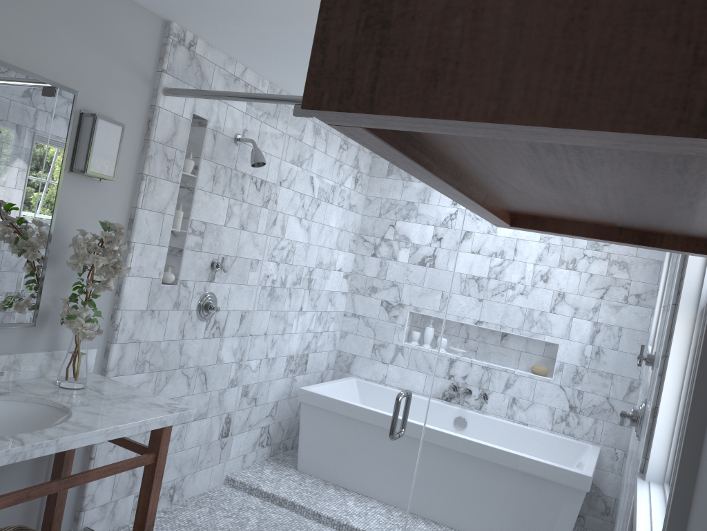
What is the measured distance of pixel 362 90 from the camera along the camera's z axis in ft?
1.34

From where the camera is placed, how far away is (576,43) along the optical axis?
0.35 m

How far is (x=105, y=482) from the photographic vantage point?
502 cm

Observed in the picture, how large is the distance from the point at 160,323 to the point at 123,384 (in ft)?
9.13

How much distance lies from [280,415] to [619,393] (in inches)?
128

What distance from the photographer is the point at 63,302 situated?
8.35 ft

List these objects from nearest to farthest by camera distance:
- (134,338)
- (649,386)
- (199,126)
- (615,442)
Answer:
1. (649,386)
2. (134,338)
3. (615,442)
4. (199,126)

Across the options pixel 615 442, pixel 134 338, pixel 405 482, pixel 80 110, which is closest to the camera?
pixel 80 110

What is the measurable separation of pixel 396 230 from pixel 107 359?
14.7ft

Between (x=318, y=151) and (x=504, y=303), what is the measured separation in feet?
8.74

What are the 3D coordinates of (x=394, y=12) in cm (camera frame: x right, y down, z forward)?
(3, -17, 40)

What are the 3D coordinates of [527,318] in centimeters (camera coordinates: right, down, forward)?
(178, 54, 624)

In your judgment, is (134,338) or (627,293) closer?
(134,338)

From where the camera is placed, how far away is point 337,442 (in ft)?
17.2

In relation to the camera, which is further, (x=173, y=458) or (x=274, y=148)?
(x=274, y=148)

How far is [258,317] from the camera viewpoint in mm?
5763

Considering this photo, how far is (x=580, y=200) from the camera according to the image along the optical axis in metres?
0.71

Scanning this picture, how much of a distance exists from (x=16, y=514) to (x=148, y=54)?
2102 millimetres

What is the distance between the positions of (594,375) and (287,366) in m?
2.98

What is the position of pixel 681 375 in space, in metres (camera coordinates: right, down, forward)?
(0.96, 0.32, 1.78)

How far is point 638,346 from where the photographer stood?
6098 mm

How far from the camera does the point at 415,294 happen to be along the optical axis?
6519 mm

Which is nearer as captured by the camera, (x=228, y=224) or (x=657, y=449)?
(x=657, y=449)
